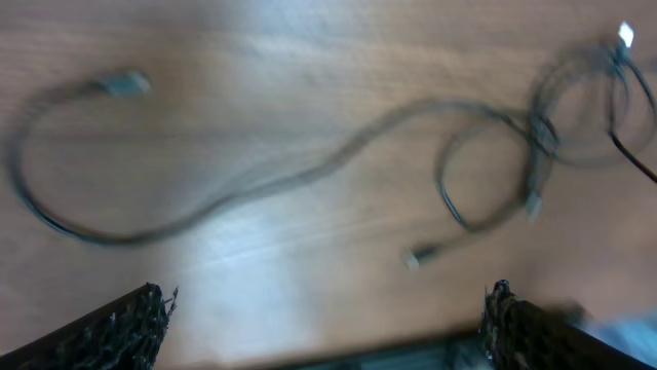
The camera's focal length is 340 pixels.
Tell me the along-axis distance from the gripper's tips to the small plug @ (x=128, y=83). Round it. 19 cm.
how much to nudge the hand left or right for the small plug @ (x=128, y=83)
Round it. Left by 15 cm.
